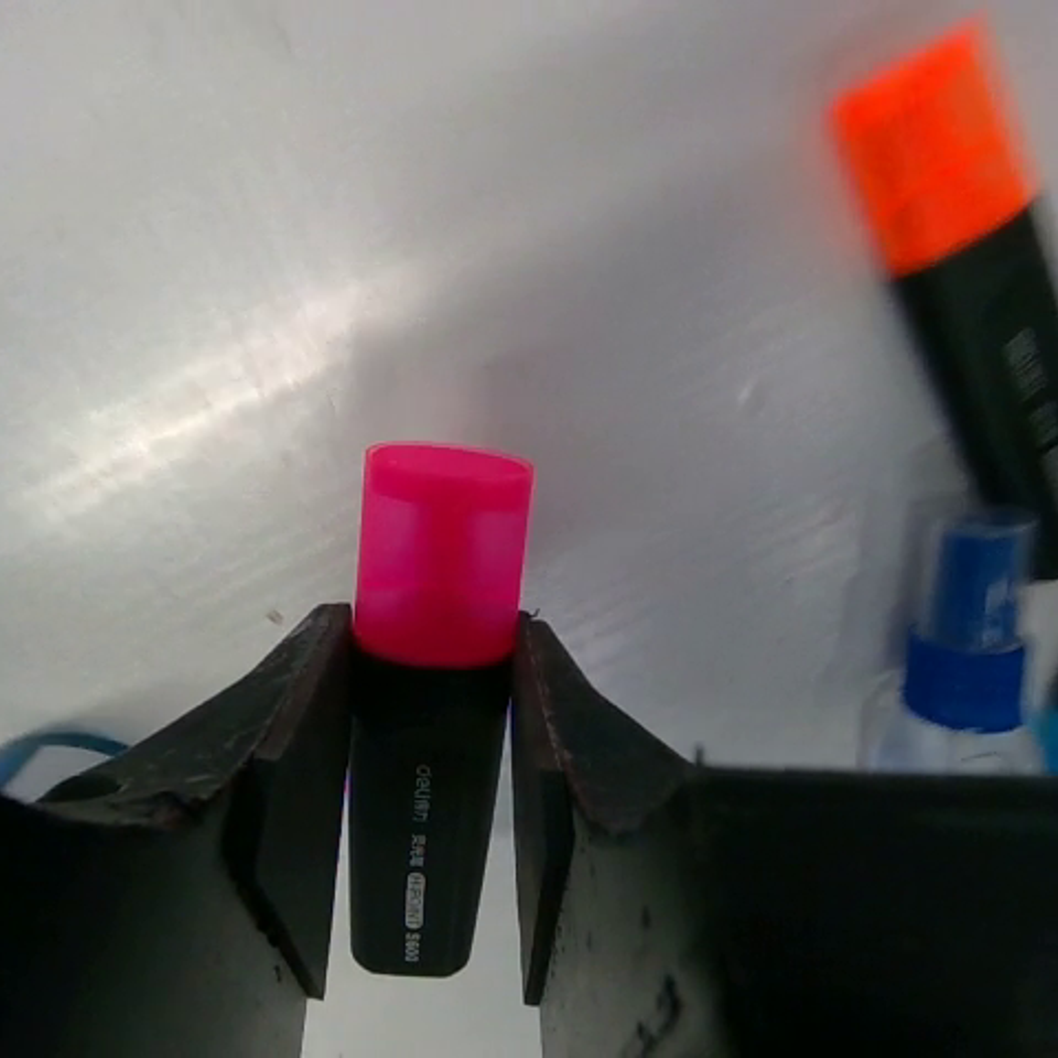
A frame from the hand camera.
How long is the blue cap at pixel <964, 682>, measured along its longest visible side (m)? 0.041
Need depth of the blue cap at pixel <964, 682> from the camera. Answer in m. 0.166
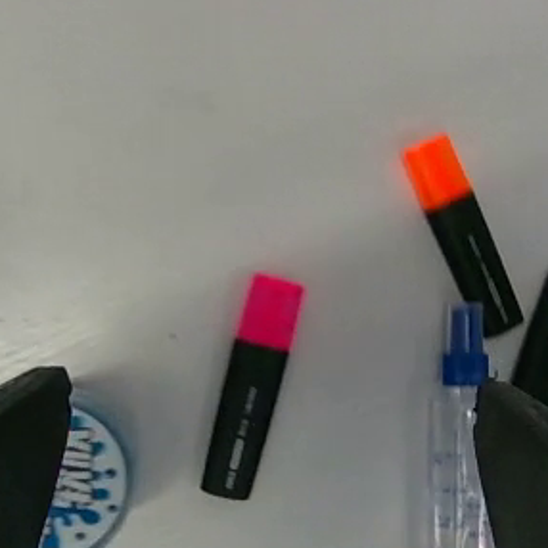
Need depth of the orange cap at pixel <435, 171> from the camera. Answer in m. 0.371
